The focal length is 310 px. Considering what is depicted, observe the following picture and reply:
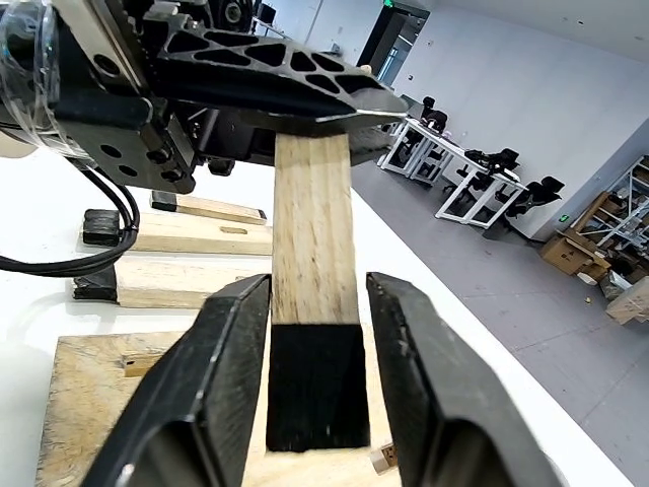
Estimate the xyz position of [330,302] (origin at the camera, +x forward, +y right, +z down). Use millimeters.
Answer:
(99, 3, 13)

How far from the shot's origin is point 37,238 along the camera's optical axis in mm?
239

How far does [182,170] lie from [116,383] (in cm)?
12.7

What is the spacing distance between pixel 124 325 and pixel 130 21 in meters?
0.195

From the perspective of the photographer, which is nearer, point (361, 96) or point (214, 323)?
point (214, 323)

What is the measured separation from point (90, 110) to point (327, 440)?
0.117m

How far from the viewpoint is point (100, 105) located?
9.1 centimetres

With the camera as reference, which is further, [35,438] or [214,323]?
[35,438]

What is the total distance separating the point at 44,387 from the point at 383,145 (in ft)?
0.719

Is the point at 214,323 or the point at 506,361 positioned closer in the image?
the point at 214,323

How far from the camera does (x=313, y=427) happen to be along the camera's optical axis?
0.086 m

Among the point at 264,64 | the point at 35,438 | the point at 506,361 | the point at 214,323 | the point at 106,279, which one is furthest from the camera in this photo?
the point at 506,361

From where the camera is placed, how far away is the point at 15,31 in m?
0.092

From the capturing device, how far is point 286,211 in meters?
0.108

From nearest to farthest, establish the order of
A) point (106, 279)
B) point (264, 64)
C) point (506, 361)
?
point (264, 64)
point (106, 279)
point (506, 361)

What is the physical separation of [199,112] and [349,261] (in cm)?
8.0

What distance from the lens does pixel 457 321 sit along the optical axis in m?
0.432

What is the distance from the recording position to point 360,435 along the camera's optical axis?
8.7cm

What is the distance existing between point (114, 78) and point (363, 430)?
0.401 ft

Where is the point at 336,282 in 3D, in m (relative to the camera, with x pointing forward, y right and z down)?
(0.101, 0.005, 0.006)

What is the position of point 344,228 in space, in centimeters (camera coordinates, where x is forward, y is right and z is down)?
(10.7, 0.8, -1.2)

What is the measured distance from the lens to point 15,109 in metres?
0.106

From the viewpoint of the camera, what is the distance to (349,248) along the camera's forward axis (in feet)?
0.345
